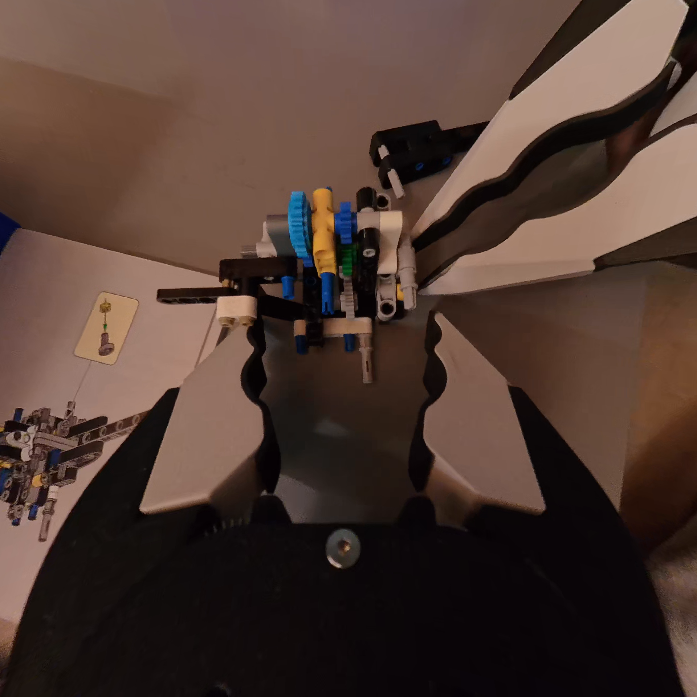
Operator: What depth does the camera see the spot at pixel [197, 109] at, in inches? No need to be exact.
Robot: Roughly 7 in from the viewpoint.
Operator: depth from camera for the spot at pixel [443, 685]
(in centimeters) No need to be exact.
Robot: The camera is 4 cm from the spot at pixel [443, 685].
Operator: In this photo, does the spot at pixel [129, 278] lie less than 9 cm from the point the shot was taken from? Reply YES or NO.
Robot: NO
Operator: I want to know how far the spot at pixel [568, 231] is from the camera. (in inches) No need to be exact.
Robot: Roughly 4 in from the viewpoint.
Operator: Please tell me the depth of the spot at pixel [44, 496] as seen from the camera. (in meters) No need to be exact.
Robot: 0.13 m from the camera.
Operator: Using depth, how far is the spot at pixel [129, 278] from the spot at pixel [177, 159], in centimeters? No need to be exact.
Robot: The distance is about 8 cm.
